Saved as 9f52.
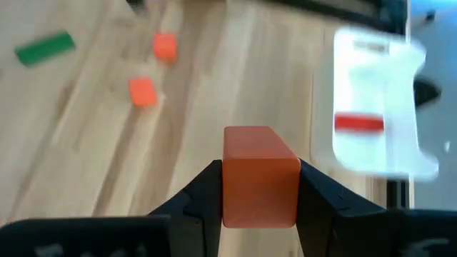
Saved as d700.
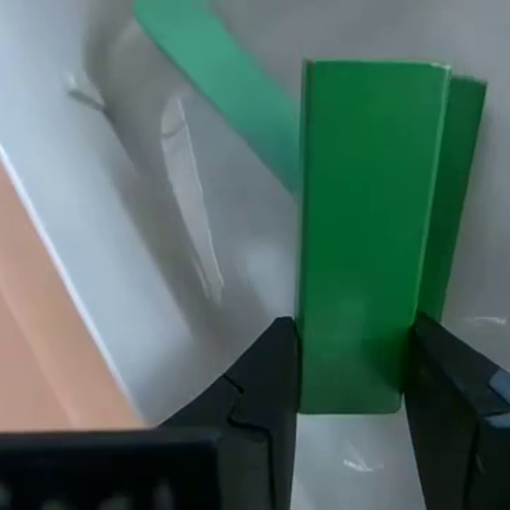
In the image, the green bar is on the right.
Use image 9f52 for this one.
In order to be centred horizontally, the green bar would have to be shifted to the right.
